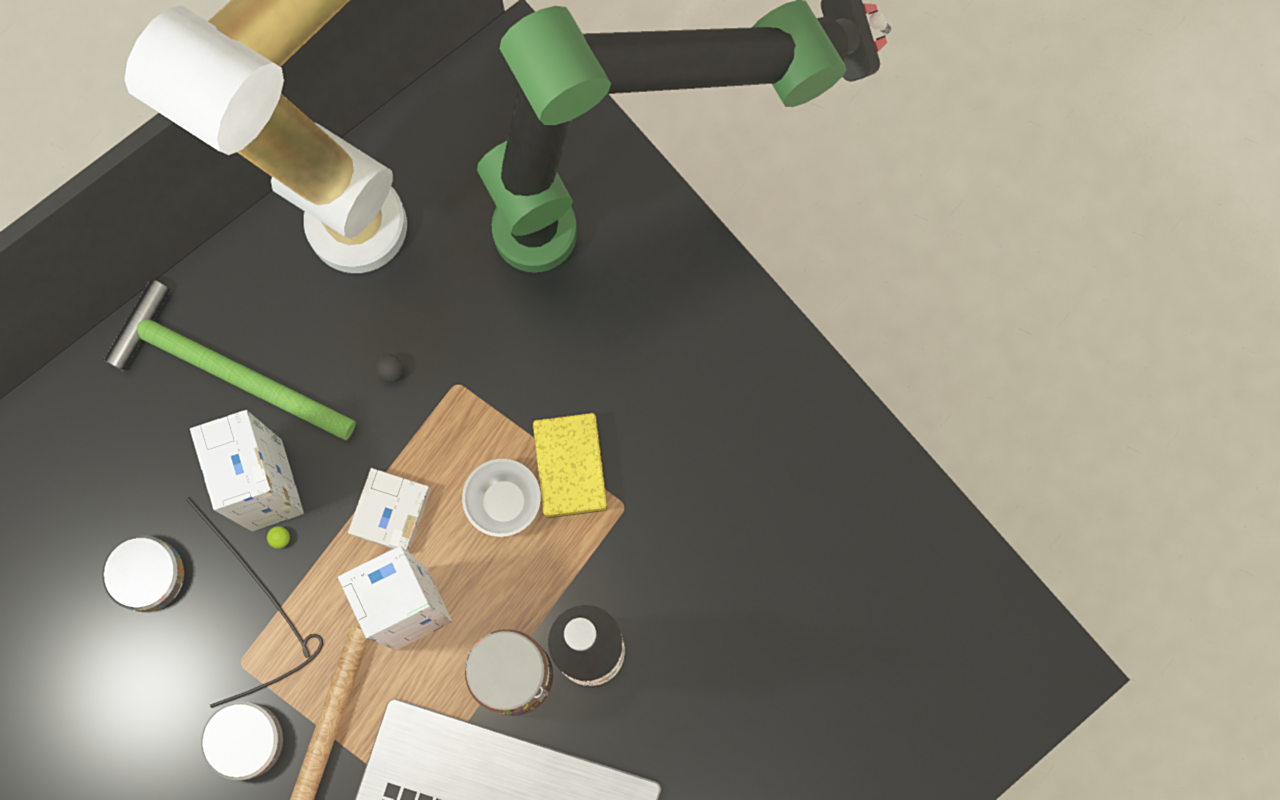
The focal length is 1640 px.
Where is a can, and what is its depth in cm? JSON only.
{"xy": [241, 740], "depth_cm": 180.9}
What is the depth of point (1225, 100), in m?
2.868
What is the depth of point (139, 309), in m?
1.924
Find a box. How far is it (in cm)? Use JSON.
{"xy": [246, 471], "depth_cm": 173.5}
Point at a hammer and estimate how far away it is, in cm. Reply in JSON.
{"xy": [214, 363], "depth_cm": 191.0}
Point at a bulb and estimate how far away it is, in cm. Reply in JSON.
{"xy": [879, 23], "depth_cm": 188.9}
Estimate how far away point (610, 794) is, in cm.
181.5
